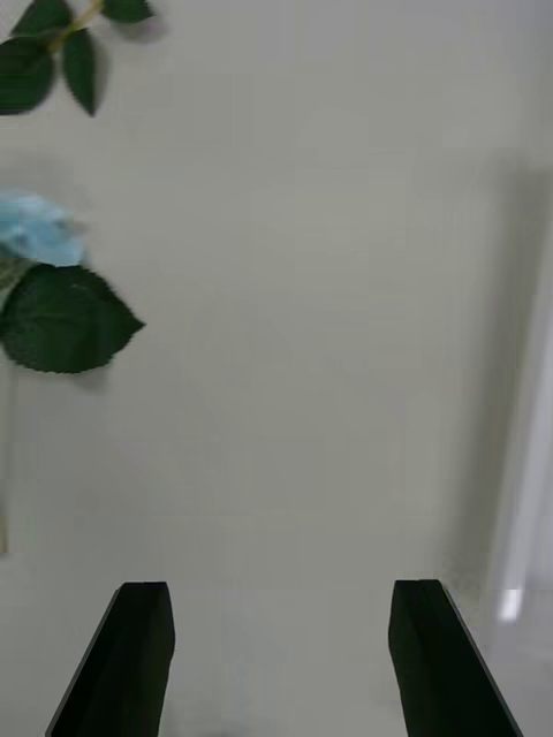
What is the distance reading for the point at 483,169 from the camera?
283 millimetres

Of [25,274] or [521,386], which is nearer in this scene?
[521,386]

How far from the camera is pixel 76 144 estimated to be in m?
0.346

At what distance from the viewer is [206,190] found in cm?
32.6

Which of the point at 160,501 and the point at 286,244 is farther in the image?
the point at 160,501

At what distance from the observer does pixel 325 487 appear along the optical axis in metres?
0.327

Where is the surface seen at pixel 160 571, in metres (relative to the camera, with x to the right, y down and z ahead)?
(-0.089, 0.164, 0.365)

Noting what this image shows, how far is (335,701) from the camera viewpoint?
342 millimetres

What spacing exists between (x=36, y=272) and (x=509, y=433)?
35.8 cm

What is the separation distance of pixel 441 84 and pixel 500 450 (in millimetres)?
239

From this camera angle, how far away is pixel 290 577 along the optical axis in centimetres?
34.0

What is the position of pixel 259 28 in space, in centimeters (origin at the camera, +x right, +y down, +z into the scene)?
(-0.7, -23.4, 30.6)

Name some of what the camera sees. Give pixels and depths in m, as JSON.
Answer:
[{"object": "blue flower", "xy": [33, 230], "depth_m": 0.332}]

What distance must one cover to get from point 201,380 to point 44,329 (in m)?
0.121

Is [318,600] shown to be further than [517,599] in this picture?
Yes

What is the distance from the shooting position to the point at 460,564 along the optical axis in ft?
1.018

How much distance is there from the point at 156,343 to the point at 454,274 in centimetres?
21.8

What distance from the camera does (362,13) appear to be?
0.290 metres
